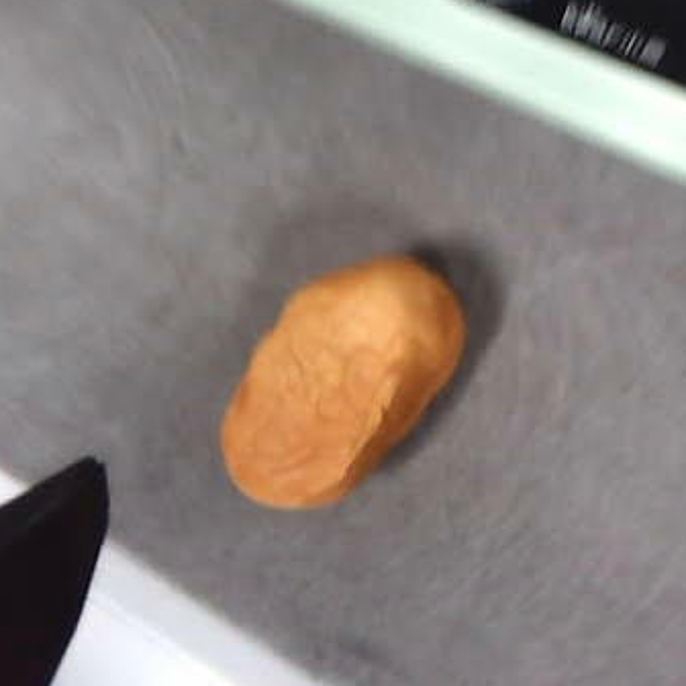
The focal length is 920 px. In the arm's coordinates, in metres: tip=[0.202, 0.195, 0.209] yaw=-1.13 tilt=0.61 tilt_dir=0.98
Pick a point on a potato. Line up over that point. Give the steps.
Potato: at (344, 382)
Where the gripper would land: (609, 435)
Error right in the picture ≈ -0.072 m
Error up in the picture ≈ 0.015 m
Picture right, in the arm's axes = (cos(yaw), sin(yaw)) = (cos(-1.13), sin(-1.13)) = (0.427, -0.904)
Picture up, in the arm's axes = (-sin(yaw), cos(yaw)) = (0.904, 0.427)
Move = error right * picture right + error up * picture up = -0.072 * (0.427, -0.904) + 0.015 * (0.904, 0.427) = (-0.017, 0.071) m
New position = tip + move = (0.202, 0.195) + (-0.017, 0.071) = (0.185, 0.266) m
Distance to move = sqrt((-0.017)^2 + 0.071^2) = 0.073 m
Lined up to begin with (within 0.02 m)? 0.073 >= 0.02, so no
